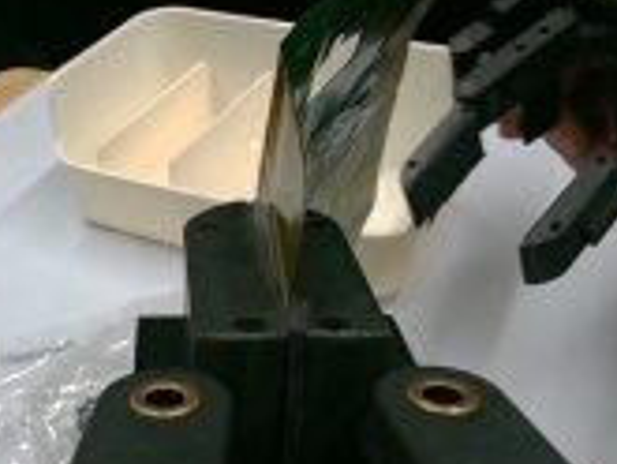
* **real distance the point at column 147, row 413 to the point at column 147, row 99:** 50.8 cm
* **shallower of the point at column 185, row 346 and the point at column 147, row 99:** the point at column 185, row 346
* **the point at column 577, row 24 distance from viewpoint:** 30.4 cm
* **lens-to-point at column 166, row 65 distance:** 56.2 cm
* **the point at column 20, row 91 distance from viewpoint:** 70.3 cm
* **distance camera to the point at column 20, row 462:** 34.9 cm
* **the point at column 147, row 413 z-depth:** 7.3 cm
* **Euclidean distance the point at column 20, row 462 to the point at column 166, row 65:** 30.6 cm
